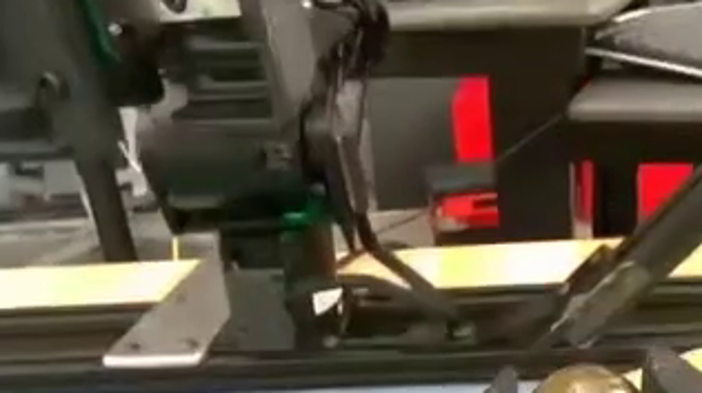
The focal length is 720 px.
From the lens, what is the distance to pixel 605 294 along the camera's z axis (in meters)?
0.308

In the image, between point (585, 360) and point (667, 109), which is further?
point (667, 109)

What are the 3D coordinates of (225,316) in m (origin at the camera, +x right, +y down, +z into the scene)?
(-0.065, 0.064, 0.396)

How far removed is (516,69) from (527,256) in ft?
0.807

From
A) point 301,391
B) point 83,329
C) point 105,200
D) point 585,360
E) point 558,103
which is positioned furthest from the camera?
point 105,200

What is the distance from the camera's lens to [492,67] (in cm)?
65.5

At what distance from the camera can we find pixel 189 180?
12.60 inches

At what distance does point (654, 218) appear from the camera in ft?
1.002

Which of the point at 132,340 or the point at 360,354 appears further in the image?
the point at 132,340

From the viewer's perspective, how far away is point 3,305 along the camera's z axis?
0.482m

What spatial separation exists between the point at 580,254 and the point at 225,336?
0.226 metres

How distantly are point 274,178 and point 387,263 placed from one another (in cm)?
9.2

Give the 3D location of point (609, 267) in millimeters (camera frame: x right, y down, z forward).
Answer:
(117, 32, 310)

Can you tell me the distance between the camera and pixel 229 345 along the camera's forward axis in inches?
14.42

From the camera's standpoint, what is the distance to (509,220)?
691 millimetres

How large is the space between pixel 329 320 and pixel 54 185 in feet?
8.341

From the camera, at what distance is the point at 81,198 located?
8.804 ft

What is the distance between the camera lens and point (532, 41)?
63.6 centimetres

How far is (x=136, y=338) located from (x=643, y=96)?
0.464 metres

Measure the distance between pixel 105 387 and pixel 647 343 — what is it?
262 millimetres

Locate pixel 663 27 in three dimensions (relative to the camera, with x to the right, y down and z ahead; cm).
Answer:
(31.8, -17.4, 70.8)

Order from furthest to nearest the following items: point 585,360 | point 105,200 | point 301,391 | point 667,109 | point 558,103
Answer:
1. point 105,200
2. point 558,103
3. point 667,109
4. point 301,391
5. point 585,360

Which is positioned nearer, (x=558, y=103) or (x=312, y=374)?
(x=312, y=374)
